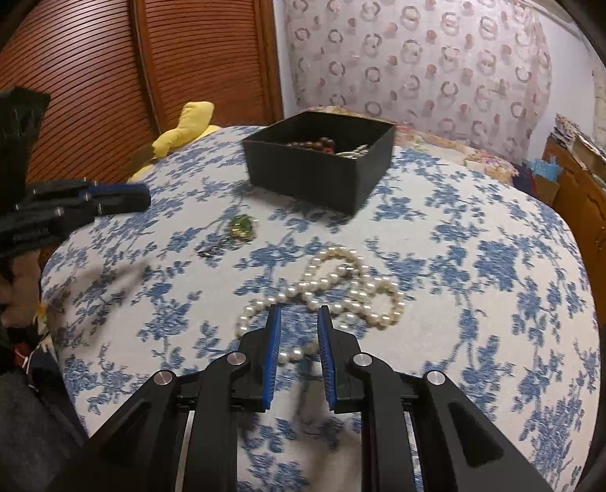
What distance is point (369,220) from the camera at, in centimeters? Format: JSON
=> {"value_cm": 20.9}
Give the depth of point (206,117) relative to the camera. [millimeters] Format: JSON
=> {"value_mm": 632}
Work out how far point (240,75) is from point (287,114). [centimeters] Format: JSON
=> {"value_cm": 125.1}
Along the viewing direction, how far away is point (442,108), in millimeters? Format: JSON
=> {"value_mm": 1468}
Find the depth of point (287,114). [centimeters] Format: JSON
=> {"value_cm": 212.9}
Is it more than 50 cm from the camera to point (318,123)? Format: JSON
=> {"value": false}
